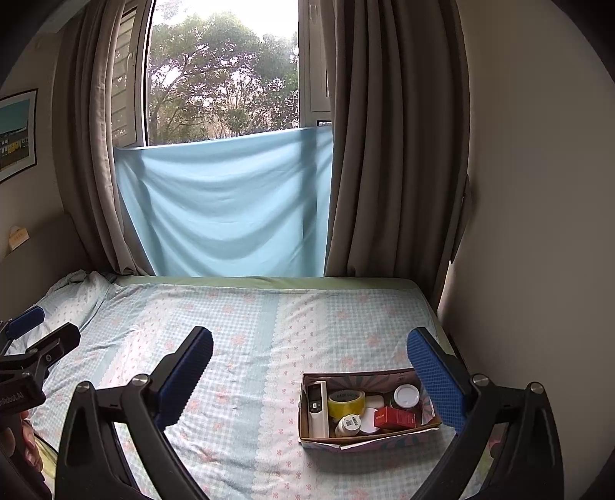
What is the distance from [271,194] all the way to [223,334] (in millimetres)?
661

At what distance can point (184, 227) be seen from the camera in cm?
115.0

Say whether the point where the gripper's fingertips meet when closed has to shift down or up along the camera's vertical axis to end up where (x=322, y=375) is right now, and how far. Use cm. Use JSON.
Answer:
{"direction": "down", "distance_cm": 23.3}

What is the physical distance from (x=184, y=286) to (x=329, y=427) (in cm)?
82.8

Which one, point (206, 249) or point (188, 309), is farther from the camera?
point (206, 249)

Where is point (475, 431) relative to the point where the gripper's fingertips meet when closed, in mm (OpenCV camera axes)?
(49, 14, -87)

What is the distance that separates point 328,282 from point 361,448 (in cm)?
67.4

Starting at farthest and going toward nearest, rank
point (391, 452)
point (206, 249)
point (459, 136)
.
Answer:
point (206, 249), point (459, 136), point (391, 452)

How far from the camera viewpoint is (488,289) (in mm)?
658

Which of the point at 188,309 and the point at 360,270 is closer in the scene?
the point at 188,309

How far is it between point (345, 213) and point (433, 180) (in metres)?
0.387

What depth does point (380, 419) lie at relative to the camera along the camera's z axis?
16.70 inches

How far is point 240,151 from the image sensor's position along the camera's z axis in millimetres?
967

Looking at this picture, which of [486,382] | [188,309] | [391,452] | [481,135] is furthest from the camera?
[188,309]

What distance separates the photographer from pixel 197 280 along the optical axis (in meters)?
1.002

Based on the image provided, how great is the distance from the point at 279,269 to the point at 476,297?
0.971 m

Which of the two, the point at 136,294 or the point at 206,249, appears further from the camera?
the point at 206,249

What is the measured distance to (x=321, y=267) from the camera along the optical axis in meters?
1.278

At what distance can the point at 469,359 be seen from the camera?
723 mm

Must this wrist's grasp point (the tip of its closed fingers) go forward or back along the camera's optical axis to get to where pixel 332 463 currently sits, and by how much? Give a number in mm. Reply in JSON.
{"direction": "forward", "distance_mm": 266}

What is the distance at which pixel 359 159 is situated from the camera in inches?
30.91

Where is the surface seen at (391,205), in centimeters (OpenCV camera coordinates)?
(33.1, -23.1, 87.5)

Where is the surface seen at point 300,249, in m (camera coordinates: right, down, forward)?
(-0.040, -0.072, 1.217)

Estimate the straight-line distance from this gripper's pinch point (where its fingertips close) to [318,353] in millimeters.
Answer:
607

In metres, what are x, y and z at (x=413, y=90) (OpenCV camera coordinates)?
(0.385, -0.632, 0.625)

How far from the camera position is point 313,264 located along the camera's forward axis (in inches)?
49.79

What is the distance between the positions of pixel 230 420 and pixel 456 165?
112.6cm
